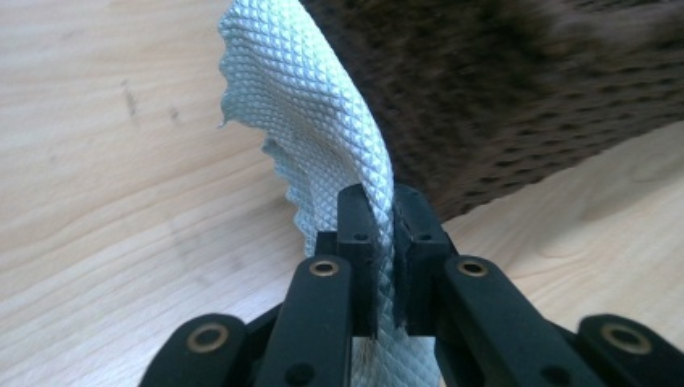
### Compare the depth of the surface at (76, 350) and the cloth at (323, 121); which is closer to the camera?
The cloth at (323, 121)

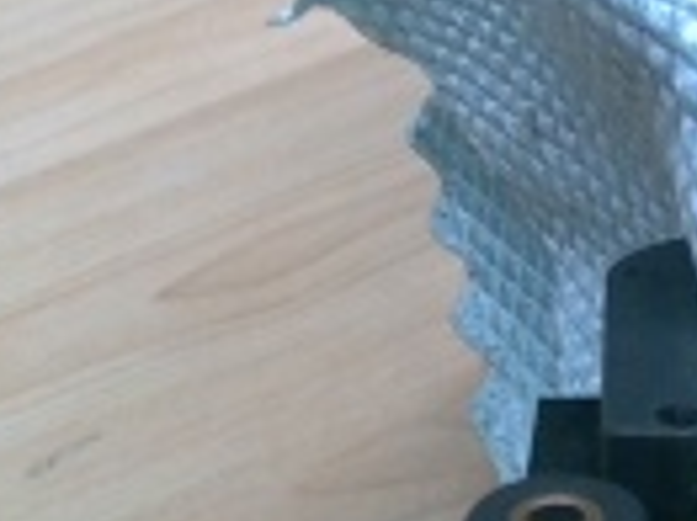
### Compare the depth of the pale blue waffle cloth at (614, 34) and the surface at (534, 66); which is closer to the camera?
The pale blue waffle cloth at (614, 34)

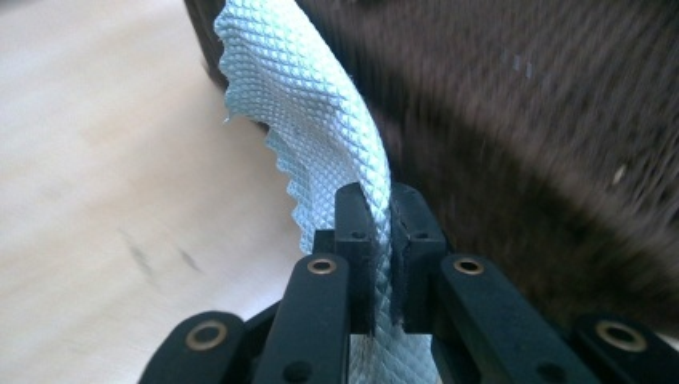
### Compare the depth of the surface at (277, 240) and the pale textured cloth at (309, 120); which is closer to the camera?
The pale textured cloth at (309, 120)

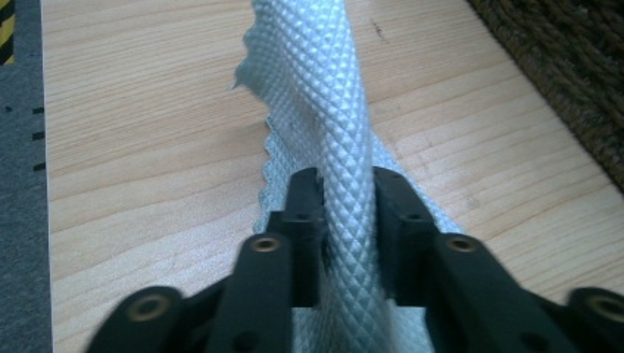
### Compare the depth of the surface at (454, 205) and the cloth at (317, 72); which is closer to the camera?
The cloth at (317, 72)

